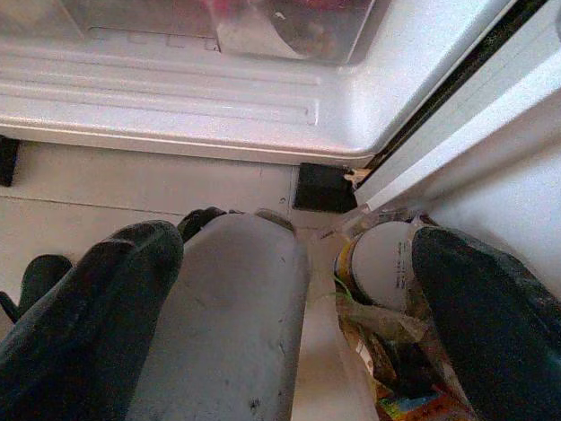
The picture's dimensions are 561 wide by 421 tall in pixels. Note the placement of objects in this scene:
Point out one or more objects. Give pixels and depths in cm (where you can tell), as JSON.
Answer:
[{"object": "floor", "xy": [126, 211], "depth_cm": 54.2}, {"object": "white-lidded container", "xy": [387, 259]}]

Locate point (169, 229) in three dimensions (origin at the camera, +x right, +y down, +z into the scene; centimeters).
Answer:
(-2.8, 0.5, 9.3)

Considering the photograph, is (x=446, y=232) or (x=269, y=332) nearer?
(x=446, y=232)

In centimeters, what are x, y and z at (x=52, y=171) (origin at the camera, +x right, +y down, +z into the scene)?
(-34.6, -6.0, 54.6)

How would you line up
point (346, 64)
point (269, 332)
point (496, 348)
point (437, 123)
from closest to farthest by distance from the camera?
point (496, 348) < point (269, 332) < point (437, 123) < point (346, 64)

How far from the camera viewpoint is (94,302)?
6.2cm

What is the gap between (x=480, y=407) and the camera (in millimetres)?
74

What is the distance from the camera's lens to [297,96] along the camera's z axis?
45.3cm

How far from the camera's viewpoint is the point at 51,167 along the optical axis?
1.792 ft

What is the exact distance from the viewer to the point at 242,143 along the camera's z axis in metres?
0.47

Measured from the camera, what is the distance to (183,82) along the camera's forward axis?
43.4 cm

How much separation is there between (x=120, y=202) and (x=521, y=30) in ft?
1.71

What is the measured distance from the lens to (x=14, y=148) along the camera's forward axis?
541 millimetres

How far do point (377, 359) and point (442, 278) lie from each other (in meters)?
0.19

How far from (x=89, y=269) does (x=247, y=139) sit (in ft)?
1.34

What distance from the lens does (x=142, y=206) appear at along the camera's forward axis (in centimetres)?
53.9

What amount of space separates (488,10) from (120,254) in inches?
9.17

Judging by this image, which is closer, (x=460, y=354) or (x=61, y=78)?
(x=460, y=354)
